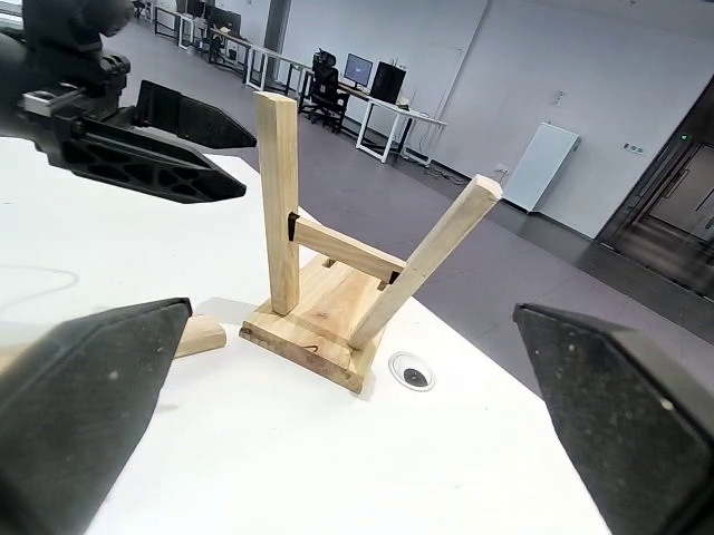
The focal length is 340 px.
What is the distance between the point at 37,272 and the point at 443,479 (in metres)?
0.429

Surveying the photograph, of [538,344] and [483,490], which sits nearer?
[538,344]

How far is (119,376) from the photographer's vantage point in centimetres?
6.5

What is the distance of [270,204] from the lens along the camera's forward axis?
28.5 centimetres

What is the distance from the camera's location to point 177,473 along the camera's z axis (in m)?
0.230

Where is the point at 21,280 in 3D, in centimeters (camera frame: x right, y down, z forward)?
(-31.5, -0.6, 31.6)

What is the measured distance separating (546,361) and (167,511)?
0.793 feet

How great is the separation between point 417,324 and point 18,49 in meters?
0.440

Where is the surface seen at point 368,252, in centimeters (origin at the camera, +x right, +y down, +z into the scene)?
(1.1, -2.9, 28.9)

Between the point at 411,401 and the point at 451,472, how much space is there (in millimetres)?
74

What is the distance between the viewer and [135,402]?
70mm

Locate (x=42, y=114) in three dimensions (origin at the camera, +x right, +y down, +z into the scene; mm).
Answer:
(-143, -79, 152)

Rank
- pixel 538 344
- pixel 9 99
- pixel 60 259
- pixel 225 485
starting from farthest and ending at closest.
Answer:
1. pixel 60 259
2. pixel 225 485
3. pixel 9 99
4. pixel 538 344

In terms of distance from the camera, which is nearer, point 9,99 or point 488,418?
point 9,99

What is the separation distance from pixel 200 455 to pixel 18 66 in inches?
9.83

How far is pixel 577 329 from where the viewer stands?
0.071 meters

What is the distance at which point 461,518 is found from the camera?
0.270 m

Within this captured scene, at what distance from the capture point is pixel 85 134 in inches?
6.33

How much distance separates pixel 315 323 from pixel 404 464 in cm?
16.2

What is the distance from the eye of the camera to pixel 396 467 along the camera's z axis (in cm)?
28.7

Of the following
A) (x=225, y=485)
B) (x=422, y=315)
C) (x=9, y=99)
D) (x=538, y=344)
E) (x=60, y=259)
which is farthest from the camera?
(x=422, y=315)

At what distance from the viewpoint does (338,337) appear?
0.363 m
